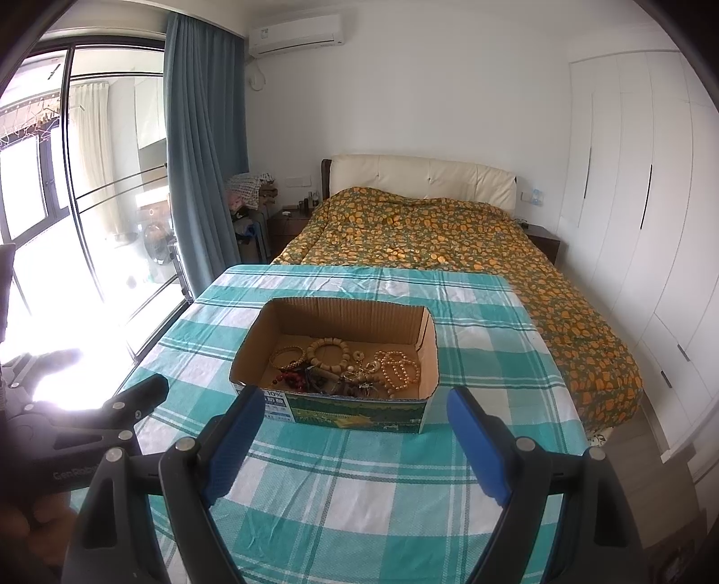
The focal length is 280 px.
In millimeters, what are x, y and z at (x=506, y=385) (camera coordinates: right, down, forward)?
(270, 132, 426)

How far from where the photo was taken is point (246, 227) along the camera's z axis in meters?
2.141

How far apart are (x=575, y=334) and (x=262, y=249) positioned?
2444 mm

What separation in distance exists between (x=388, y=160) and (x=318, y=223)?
2.673 feet

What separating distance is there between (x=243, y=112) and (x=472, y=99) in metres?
2.101

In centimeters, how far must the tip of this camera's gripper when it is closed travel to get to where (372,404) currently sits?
21.9

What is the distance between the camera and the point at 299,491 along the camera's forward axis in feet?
0.975

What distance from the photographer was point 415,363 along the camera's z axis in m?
0.469

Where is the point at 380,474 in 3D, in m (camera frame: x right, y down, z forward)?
(0.035, 0.215, 0.319)

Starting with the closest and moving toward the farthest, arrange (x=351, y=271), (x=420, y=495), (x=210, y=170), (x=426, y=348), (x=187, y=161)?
1. (x=420, y=495)
2. (x=426, y=348)
3. (x=351, y=271)
4. (x=187, y=161)
5. (x=210, y=170)

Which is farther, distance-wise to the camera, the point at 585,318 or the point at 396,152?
the point at 396,152

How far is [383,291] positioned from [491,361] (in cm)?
32.0

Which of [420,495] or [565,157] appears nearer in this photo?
[420,495]

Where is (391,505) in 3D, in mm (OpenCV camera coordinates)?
(47, 242, 280)

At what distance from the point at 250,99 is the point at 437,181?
1.940 m

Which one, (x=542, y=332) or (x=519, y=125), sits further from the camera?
(x=519, y=125)

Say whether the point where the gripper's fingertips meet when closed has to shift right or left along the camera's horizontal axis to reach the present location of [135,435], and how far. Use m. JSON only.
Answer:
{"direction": "left", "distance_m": 0.103}

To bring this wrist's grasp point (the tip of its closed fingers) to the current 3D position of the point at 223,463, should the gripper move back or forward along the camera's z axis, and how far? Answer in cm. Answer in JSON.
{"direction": "back", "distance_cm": 5.0}

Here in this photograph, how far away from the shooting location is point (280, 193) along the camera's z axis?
2477 mm

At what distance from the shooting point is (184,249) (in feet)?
5.269

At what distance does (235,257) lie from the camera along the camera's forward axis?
6.482 feet

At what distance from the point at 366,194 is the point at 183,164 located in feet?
4.557

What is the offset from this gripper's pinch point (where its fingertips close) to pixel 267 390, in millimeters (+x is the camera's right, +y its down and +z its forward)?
(-116, 69, 216)

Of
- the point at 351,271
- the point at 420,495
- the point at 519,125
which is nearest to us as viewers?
the point at 420,495

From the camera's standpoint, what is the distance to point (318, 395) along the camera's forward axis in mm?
335

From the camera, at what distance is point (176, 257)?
1.736m

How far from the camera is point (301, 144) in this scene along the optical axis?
7.132 feet
